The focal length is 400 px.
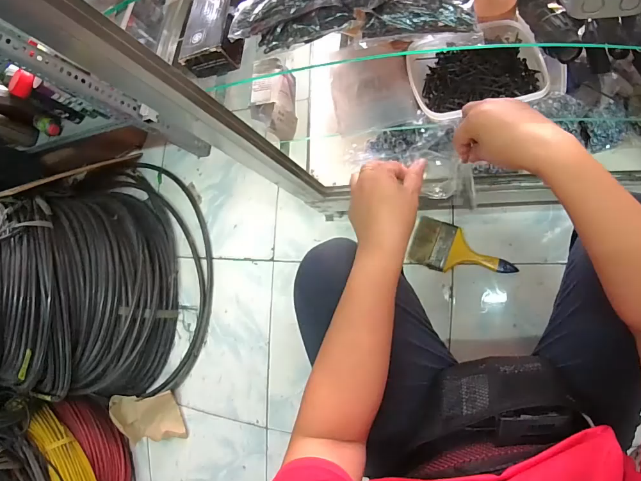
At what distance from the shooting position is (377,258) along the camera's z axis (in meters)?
0.387

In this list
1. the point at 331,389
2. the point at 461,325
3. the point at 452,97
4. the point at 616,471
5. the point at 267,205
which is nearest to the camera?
the point at 616,471

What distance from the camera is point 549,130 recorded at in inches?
12.03

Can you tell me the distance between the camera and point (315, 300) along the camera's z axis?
477mm

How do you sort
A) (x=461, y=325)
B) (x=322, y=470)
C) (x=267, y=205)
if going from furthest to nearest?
(x=267, y=205) → (x=461, y=325) → (x=322, y=470)

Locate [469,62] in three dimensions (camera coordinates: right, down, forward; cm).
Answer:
(19.4, -23.4, 45.5)

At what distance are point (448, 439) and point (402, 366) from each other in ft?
0.368

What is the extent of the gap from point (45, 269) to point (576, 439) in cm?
98.7

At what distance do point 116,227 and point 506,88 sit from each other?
0.956 meters

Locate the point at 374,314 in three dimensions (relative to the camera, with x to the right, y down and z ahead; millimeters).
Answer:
(53, 73, 382)

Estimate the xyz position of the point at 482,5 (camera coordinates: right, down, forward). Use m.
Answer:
(0.219, -0.320, 0.436)

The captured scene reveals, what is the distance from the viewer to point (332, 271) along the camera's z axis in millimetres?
477

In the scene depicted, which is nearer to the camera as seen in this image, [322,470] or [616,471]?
[616,471]

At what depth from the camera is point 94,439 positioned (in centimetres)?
92.1

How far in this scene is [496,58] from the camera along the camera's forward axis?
442mm

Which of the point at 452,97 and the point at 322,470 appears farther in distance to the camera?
the point at 452,97

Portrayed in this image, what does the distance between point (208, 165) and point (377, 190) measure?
2.548 ft

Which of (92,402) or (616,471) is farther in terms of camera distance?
(92,402)

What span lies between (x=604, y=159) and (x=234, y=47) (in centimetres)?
61.9

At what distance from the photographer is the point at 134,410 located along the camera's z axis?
3.142 ft

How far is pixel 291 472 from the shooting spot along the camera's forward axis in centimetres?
30.5

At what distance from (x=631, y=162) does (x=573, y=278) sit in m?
0.367

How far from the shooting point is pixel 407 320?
453 mm
